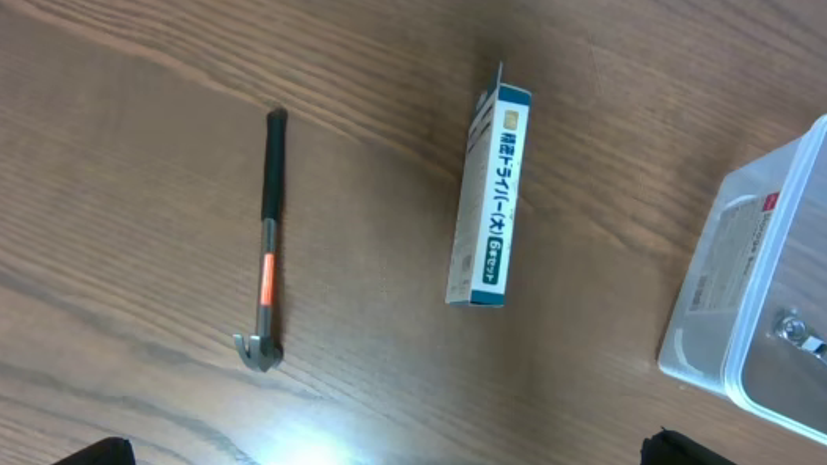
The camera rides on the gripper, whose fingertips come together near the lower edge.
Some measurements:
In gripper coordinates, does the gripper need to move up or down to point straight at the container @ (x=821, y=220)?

down

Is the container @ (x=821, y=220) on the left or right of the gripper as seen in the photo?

right

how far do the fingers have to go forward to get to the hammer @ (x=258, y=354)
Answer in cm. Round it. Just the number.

20

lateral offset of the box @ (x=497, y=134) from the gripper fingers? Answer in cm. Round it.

6 to the right

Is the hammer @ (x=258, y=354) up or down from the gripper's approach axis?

down

